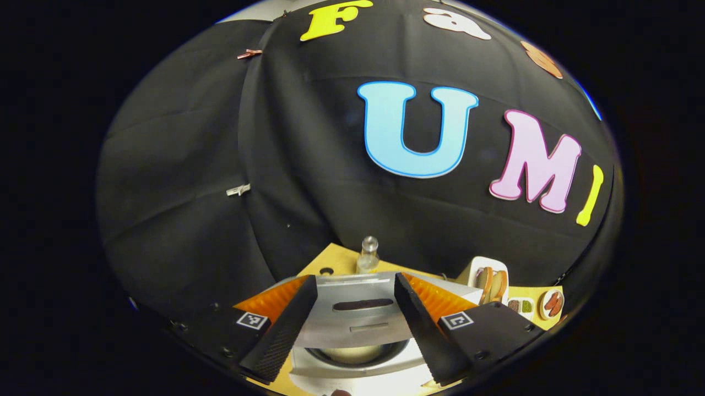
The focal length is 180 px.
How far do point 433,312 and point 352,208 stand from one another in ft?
1.598

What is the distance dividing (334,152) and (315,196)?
0.599ft

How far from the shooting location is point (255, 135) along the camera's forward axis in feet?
1.780

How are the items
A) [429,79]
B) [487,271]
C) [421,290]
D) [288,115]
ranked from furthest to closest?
[288,115], [429,79], [487,271], [421,290]

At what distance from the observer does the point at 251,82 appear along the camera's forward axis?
0.433 meters

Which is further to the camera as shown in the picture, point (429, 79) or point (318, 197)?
point (318, 197)

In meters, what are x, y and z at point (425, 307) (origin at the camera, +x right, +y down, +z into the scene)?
(0.046, 0.078, 0.088)

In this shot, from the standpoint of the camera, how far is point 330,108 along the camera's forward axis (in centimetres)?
45.5

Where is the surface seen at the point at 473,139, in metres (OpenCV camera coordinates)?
(0.310, -0.184, 0.355)

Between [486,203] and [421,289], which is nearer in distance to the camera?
[421,289]

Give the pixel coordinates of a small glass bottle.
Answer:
(368, 254)

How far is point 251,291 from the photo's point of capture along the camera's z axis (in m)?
0.720

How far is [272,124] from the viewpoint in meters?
0.521

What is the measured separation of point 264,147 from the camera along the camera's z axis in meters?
0.565

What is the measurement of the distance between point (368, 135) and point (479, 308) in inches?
18.73

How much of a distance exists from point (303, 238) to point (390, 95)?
0.682m

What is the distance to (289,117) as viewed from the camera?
0.485 metres

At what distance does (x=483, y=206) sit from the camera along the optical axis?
1.355 ft

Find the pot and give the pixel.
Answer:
[352, 355]
